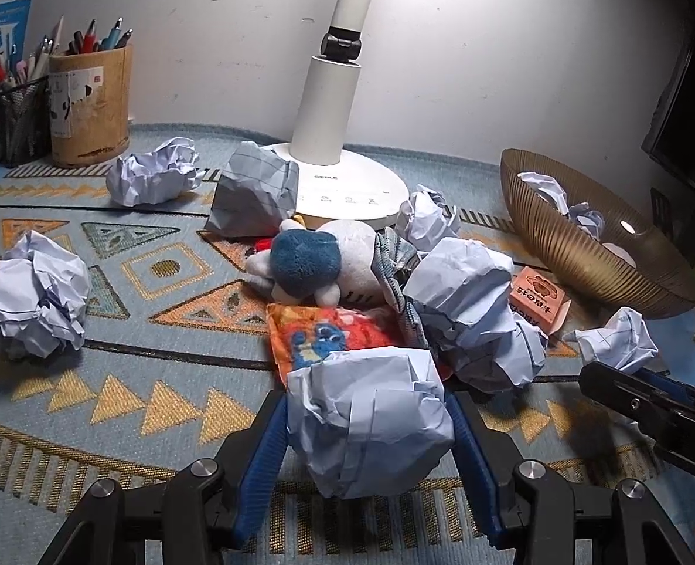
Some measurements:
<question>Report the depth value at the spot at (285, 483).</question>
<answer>I'd estimate 13 cm.</answer>
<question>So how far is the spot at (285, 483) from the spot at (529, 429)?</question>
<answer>~13 cm</answer>
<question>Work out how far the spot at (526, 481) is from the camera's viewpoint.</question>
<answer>Maybe 6 cm.</answer>
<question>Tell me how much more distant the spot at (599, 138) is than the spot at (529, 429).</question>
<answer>by 22 cm</answer>
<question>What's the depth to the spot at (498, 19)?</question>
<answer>That's 30 cm.</answer>
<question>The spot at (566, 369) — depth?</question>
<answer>That's 21 cm.</answer>
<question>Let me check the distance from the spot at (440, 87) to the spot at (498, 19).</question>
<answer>Straight line: 11 cm.</answer>
